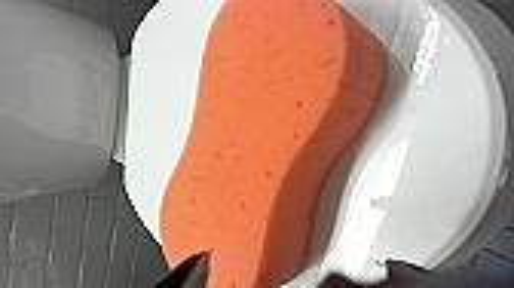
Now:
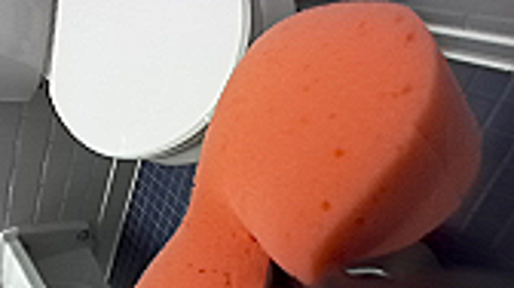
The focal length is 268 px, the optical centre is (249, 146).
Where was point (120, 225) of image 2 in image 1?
out of view
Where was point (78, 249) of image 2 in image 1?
out of view
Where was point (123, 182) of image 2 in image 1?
hidden
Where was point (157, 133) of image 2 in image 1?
hidden
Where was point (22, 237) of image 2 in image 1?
out of view
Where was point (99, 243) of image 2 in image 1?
out of view
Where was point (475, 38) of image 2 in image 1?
out of view
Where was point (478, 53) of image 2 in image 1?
out of view
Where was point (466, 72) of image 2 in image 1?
out of view
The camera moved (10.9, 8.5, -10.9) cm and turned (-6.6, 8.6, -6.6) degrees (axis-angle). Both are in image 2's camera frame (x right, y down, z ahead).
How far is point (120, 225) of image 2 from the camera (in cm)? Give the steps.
In image 1: out of view, so can't triangulate
Depth by eye ≈ 117.4 cm
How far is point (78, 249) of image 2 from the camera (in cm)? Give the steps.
In image 1: out of view, so can't triangulate
Depth by eye ≈ 104.1 cm
